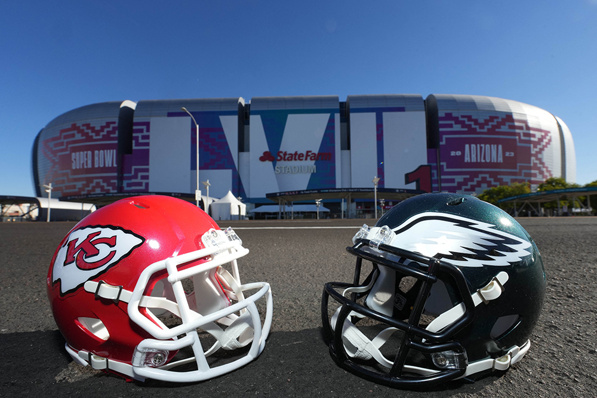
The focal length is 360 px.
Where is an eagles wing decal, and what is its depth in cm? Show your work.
Location: (459, 241)
Edges: (393, 229), (530, 253)
Size in pixels = sqrt((530 - 393)**2 + (253 - 229)**2) = 139 px
Physical size ~ 18.4 cm
Depth = focal length * physical size / size in pixels = 360 * 18.4 / 139 = 47.7 cm
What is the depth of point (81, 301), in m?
0.481
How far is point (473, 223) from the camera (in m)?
0.485
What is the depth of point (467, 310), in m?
0.451
